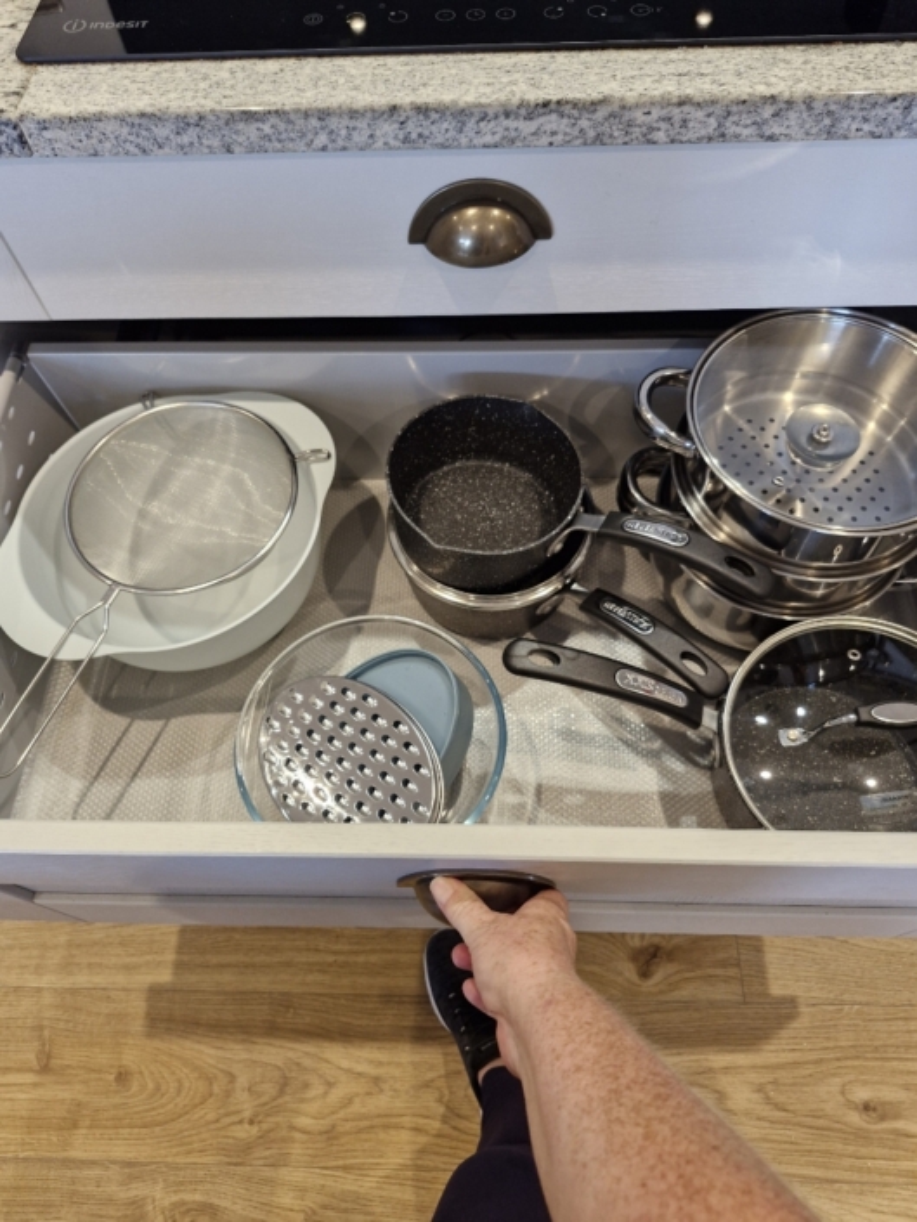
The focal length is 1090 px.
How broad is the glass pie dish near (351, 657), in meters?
0.217 m

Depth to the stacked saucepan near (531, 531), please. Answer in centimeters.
94.6 cm

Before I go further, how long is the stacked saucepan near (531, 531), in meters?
0.338 m

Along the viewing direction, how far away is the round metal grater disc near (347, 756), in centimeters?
85.8 cm

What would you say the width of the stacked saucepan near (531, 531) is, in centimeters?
18.2 cm

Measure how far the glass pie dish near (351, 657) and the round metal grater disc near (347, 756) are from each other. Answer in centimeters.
11.0 cm

